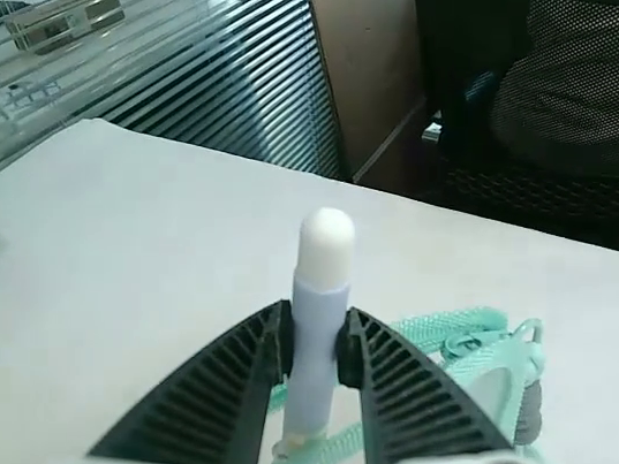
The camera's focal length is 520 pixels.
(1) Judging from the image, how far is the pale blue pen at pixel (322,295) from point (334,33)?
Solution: About 47.1 inches
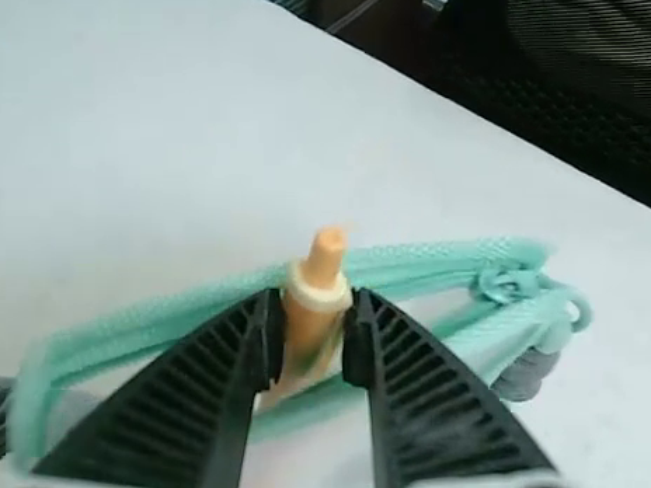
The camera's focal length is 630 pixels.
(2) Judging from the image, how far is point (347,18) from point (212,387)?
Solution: About 49.9 inches
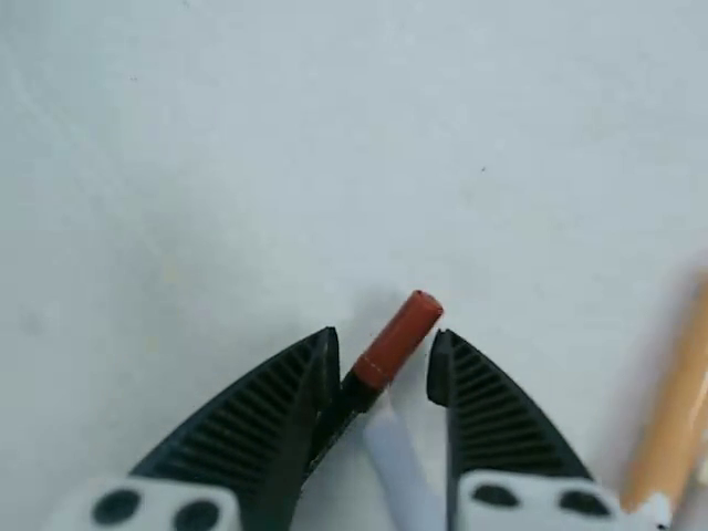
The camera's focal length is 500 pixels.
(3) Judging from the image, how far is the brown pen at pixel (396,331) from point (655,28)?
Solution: About 4.4 inches
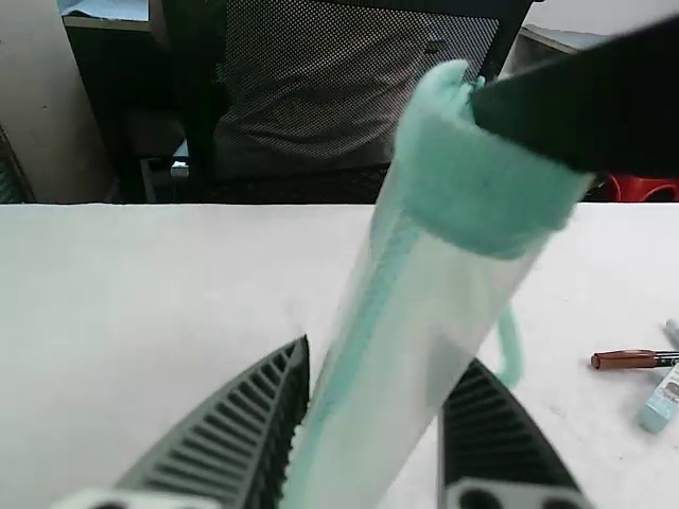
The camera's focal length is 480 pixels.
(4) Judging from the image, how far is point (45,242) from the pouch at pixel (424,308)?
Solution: About 18.2 inches
